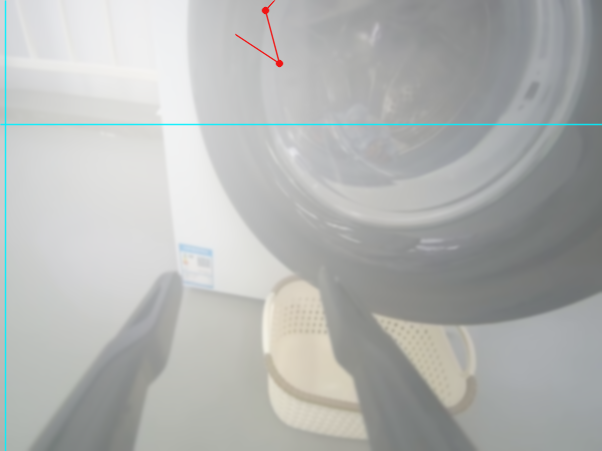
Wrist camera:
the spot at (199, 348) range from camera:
22.6 inches.
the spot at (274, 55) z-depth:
17.2 inches.
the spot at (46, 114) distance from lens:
46.3 inches.
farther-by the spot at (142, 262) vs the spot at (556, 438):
7.2 inches.
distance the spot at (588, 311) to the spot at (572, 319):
3.2 inches.
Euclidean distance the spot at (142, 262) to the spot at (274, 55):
22.2 inches.
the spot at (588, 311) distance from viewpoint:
34.3 inches.
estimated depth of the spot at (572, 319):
32.8 inches.
